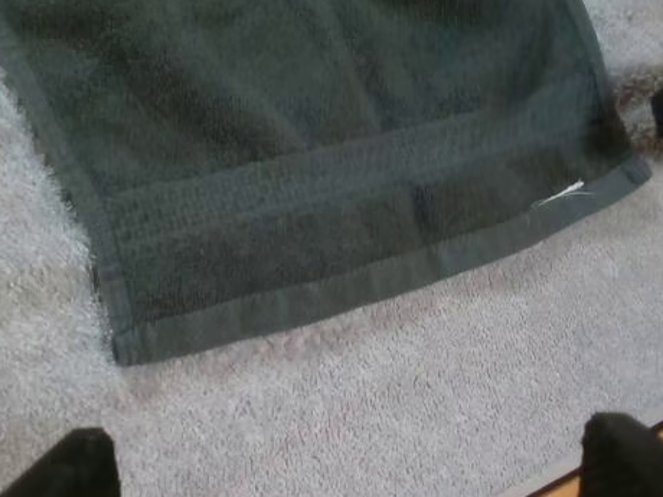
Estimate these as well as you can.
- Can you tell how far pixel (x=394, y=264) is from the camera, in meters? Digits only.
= 0.371
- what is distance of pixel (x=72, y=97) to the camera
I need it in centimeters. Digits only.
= 32.8
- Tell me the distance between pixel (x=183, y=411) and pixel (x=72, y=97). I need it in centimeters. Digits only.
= 12.4
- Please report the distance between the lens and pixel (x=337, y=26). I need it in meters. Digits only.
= 0.385
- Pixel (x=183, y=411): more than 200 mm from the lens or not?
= Yes.
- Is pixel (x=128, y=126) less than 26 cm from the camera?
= No.
